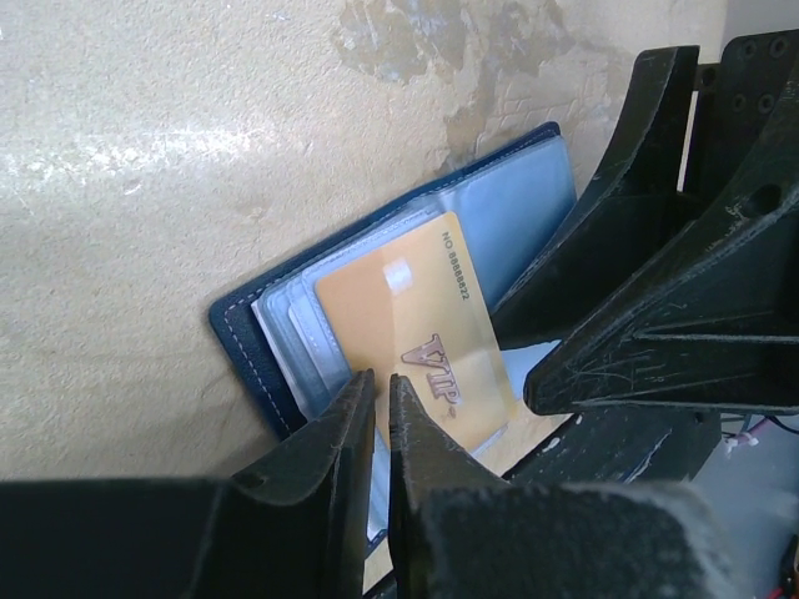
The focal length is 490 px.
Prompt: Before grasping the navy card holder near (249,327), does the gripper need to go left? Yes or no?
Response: yes

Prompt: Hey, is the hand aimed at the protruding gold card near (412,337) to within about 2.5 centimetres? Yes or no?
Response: yes

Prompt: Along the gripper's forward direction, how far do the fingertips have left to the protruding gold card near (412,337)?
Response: 1.6 centimetres

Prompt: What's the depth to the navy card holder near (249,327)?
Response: 13.4 centimetres

